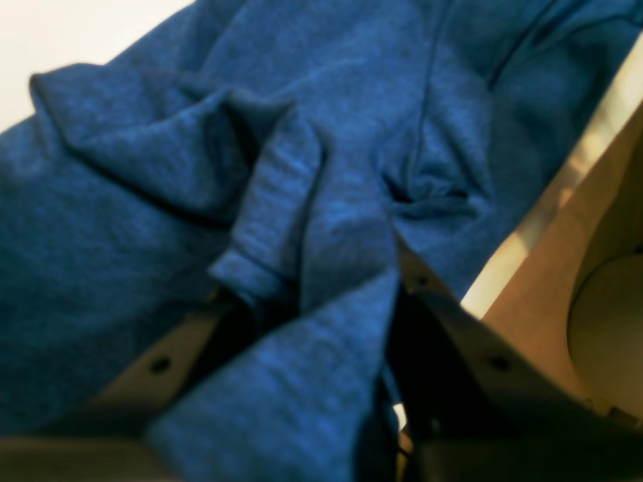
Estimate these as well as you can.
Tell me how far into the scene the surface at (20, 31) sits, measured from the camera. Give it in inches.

About 5.1 inches.

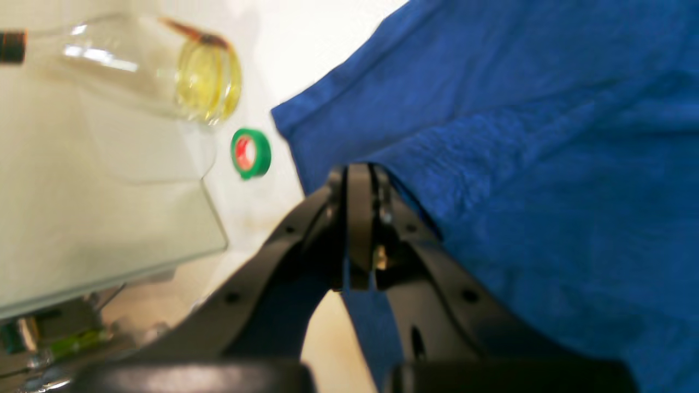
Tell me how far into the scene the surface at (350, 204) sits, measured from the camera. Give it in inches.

About 4.1 inches.

